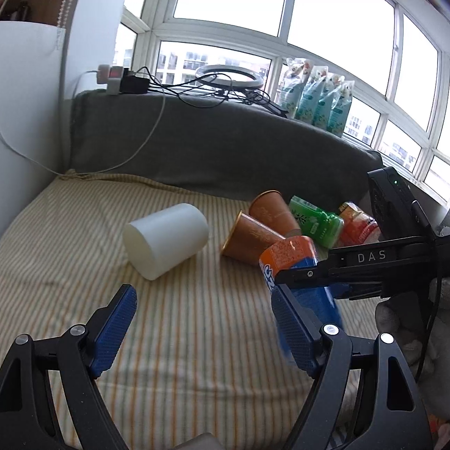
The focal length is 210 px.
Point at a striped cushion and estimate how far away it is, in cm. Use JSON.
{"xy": [199, 364], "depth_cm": 18.2}
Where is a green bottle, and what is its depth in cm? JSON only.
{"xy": [321, 225], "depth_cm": 35.4}
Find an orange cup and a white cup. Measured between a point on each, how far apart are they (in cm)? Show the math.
Orange cup: pixel (249, 238), depth ~ 27.5 cm
White cup: pixel (161, 239), depth ~ 23.2 cm
Gap across the image ~ 10.7 cm
Depth gap = 27.5 - 23.2 = 4.3 cm
Distance = sqrt(gap across the image**2 + depth gap**2) = sqrt(10.7**2 + 4.3**2) = 11.5 cm
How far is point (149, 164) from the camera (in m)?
0.46
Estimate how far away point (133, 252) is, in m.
0.25
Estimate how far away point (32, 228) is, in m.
0.28
